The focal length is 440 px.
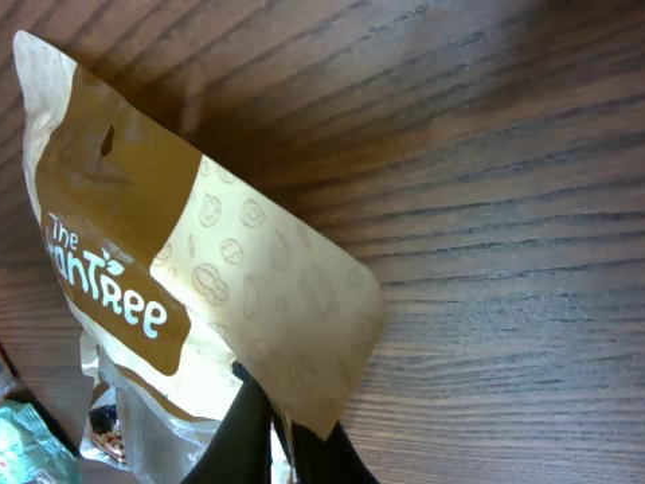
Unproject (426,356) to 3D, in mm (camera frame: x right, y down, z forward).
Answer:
(33, 37, 144)

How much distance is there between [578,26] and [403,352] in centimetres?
10.1

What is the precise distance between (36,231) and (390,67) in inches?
6.65

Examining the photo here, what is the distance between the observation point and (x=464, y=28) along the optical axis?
0.309 ft

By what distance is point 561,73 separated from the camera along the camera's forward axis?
0.093 meters

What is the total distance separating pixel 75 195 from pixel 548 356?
139 millimetres

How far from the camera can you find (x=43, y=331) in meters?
0.230

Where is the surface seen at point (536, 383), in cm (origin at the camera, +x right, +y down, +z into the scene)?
(6.4, 4.2, 13.4)

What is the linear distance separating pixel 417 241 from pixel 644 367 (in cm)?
6.7

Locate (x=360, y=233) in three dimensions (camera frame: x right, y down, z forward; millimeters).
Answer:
(11, -3, 128)

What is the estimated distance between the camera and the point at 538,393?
136 millimetres

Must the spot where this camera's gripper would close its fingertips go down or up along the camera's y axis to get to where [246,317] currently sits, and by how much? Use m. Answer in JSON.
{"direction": "up", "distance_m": 0.017}

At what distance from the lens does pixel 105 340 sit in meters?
0.117

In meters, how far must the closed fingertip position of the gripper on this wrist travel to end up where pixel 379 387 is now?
0.071

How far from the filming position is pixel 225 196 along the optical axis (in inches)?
3.96

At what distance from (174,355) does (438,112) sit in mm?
87

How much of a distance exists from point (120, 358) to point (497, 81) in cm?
11.7

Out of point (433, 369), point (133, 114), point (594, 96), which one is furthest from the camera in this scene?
point (433, 369)

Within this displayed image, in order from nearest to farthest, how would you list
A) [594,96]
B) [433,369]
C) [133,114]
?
1. [594,96]
2. [133,114]
3. [433,369]

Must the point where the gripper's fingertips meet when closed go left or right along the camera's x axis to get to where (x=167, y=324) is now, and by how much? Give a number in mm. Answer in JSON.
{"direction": "left", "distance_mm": 32}

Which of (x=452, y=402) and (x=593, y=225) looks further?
(x=452, y=402)

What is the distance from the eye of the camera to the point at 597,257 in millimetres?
109

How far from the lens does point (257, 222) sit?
0.099 meters

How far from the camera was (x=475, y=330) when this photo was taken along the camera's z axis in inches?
5.19

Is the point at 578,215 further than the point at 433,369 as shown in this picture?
No

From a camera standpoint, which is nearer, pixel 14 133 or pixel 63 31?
pixel 63 31

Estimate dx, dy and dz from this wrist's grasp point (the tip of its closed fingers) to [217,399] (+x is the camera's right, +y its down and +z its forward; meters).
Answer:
(-0.021, 0.006, 0.016)
